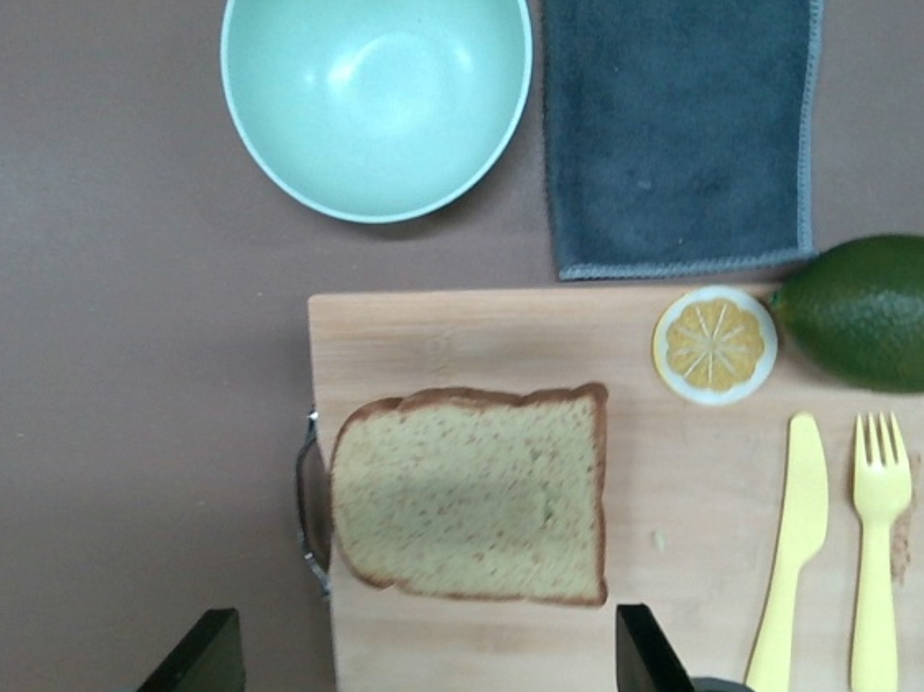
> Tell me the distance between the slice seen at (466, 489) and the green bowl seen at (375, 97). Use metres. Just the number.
0.198
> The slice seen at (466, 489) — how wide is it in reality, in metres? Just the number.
0.138
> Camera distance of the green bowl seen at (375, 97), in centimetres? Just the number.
30.9
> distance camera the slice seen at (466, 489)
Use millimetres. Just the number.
324
